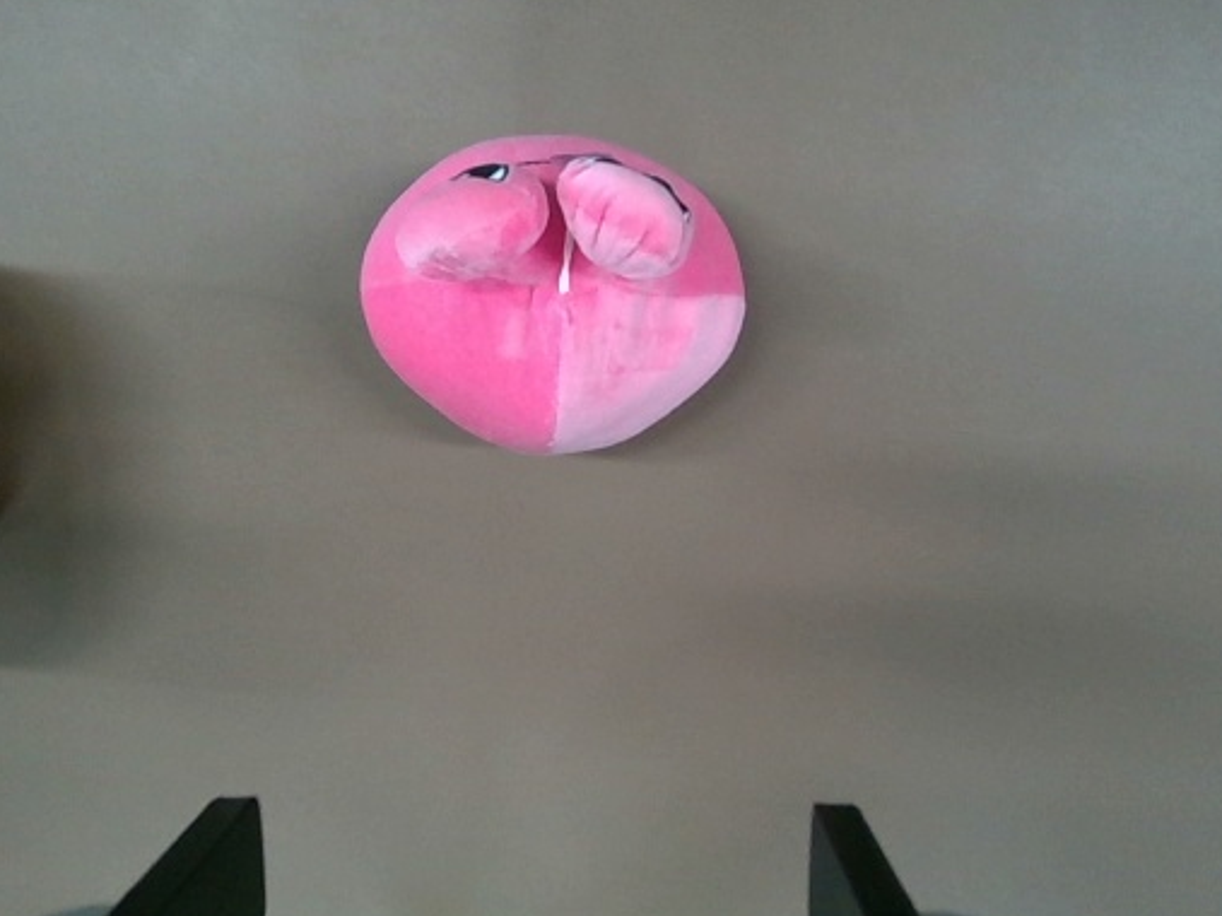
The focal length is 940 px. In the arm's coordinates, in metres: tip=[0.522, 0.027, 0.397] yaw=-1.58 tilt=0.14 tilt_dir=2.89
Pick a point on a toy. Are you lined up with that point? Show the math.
Toy: at (550, 280)
Spot straight below the gripper: (602, 447)
Error right in the image ≈ -0.019 m
Error up in the image ≈ 0.085 m
Image right, in the arm's axes = (cos(yaw), sin(yaw)) = (cos(-1.58), sin(-1.58)) = (-0.009, -1.000)
Image up, in the arm's axes = (-sin(yaw), cos(yaw)) = (1.000, -0.009)
Move = error right × image right + error up × image up = -0.019 × (-0.009, -1.000) + 0.085 × (1.000, -0.009) = (0.085, 0.018) m
Goal = tip + move = (0.522, 0.027) + (0.085, 0.018) = (0.607, 0.045) m
Length of the move = √(0.085² + 0.018²) = 0.087 m
Lined up (within 0.02 m)? 0.087 ≥ 0.02, so no
